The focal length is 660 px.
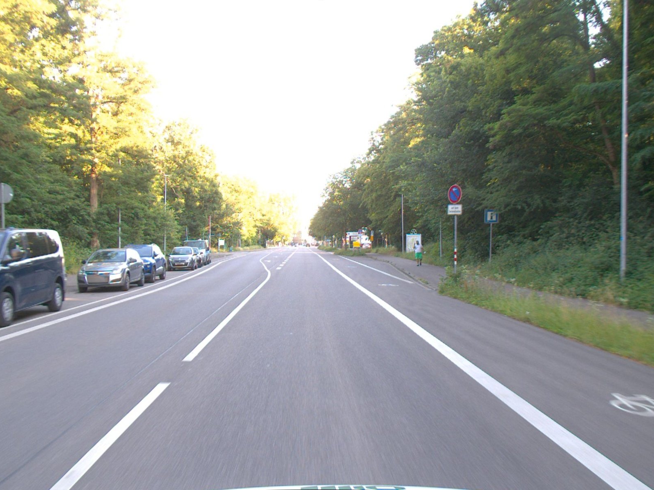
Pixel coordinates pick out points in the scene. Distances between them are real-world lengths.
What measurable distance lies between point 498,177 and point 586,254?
727cm

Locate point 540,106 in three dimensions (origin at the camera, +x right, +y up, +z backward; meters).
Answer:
(9.05, 5.60, -28.08)

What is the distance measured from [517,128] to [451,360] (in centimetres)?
2099

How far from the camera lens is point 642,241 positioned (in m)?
21.1

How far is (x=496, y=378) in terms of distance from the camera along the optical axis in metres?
7.95

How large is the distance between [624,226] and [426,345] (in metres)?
15.4

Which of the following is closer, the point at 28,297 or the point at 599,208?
the point at 28,297

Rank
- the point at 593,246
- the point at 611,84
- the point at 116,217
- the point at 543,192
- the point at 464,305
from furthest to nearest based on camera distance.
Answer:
the point at 116,217, the point at 543,192, the point at 593,246, the point at 611,84, the point at 464,305

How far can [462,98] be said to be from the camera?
117ft

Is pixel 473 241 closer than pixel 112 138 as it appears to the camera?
Yes

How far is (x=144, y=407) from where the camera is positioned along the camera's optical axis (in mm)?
6327

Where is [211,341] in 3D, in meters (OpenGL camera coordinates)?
(-1.86, -1.48, -10.59)

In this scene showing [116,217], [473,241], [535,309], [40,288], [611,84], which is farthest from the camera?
[116,217]

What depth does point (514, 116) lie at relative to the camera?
26623 mm

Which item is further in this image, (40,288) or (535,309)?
(40,288)

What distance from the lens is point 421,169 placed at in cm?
3733

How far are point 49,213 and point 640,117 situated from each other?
32.3m

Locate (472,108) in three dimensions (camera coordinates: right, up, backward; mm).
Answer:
(7317, 6542, -33255)

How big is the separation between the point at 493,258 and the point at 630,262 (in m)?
11.5

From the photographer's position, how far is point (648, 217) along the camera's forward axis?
951 inches

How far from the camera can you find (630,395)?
7.22 meters

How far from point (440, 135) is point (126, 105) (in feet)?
71.1

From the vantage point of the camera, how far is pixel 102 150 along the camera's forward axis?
48492 millimetres
